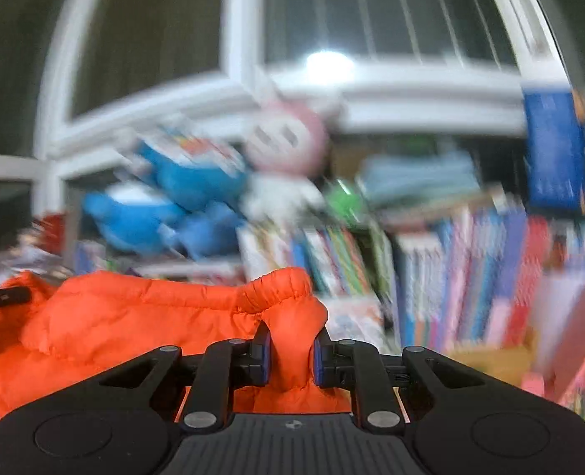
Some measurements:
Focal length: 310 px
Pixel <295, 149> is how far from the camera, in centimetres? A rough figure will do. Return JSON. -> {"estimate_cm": 52}
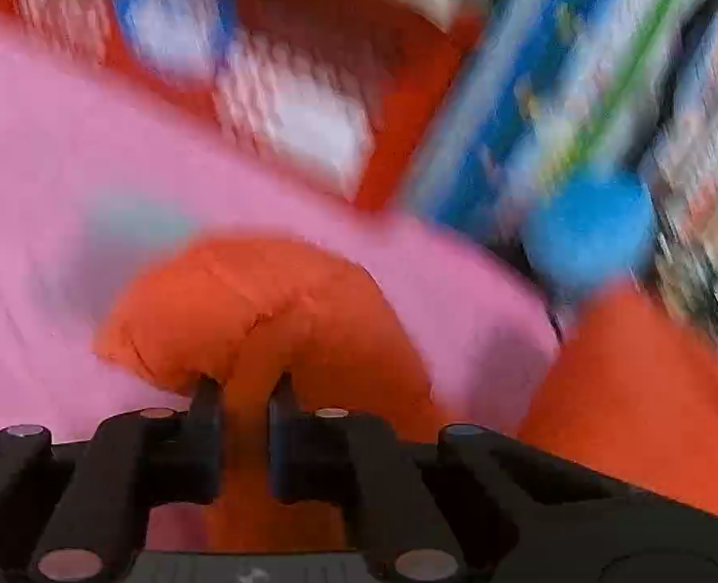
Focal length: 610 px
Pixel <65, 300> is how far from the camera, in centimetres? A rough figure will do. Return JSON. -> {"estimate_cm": 20}
